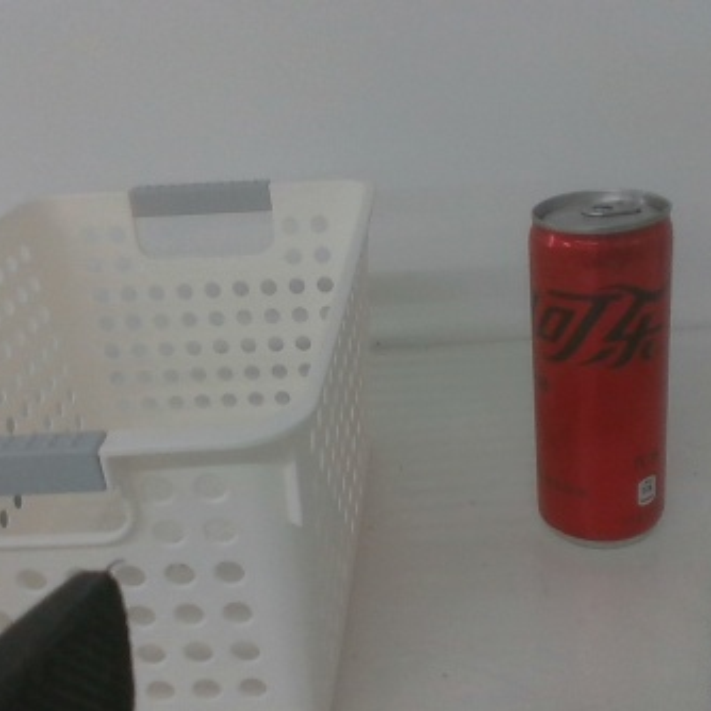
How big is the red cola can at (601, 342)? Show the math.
Actual size ~ 15.1 cm
Opposite edges: (601, 192), (601, 543)
Size in the image = 543 - 192 = 351 px
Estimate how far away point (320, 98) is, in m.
0.577
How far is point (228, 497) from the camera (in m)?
0.263
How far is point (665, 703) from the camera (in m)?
0.349
